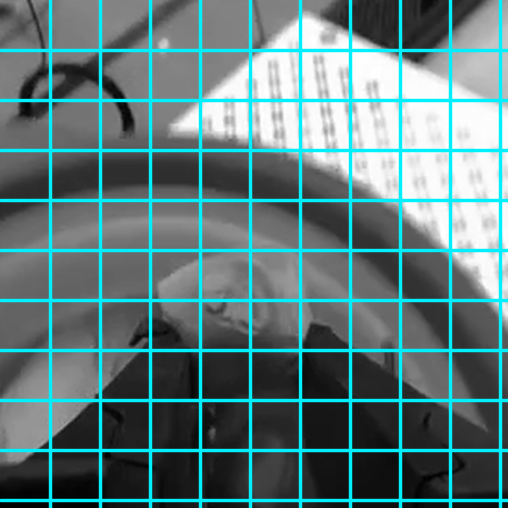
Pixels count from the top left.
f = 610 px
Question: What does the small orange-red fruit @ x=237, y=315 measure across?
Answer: Approximately 2.2 centimeters

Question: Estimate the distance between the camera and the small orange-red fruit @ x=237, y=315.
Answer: Approximately 9.7 centimeters

